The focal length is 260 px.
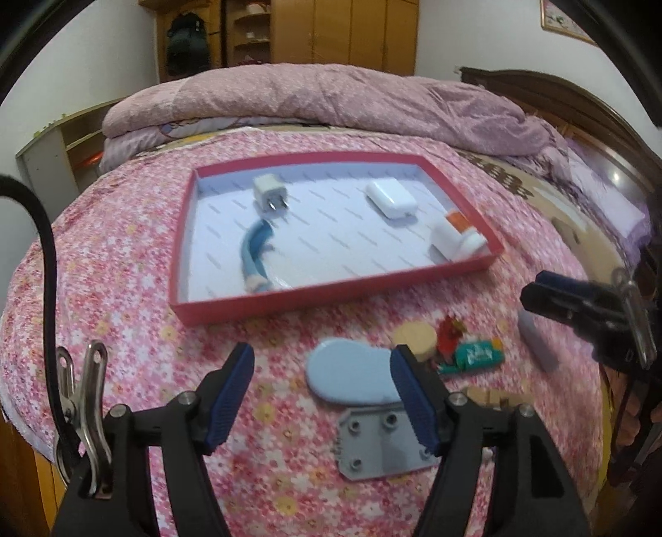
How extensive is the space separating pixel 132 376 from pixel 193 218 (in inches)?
6.00

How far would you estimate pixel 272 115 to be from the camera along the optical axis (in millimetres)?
583

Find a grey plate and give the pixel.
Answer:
(372, 446)

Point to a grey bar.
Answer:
(537, 342)

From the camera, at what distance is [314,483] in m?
0.111

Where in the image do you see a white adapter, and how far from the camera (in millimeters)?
(390, 198), 230 millimeters

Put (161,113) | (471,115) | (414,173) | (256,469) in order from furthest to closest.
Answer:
(471,115) > (161,113) > (414,173) > (256,469)

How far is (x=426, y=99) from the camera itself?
0.565 m

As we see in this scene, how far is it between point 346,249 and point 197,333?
0.442 ft

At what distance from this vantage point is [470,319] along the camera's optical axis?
7.22 inches

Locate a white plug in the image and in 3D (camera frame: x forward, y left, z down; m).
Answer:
(269, 194), at (0.216, 0.046, -0.080)

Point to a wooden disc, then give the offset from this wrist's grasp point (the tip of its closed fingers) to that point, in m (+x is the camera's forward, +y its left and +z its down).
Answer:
(418, 338), offset (0.023, -0.063, 0.001)

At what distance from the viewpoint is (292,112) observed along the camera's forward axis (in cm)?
57.9

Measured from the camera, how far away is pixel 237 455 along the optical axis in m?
0.118

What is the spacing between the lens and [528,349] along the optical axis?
16.8cm

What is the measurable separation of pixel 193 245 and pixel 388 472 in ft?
0.742

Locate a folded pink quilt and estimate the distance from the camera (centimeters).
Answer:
(331,99), 57.8 centimeters

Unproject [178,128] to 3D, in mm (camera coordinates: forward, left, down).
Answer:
(547, 410, -447)

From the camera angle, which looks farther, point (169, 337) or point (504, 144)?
point (504, 144)

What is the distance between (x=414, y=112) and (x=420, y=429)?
0.774 metres

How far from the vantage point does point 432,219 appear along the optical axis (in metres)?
0.249

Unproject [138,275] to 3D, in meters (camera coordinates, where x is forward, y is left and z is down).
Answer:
(0.179, 0.157, -0.006)

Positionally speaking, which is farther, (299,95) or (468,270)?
(299,95)
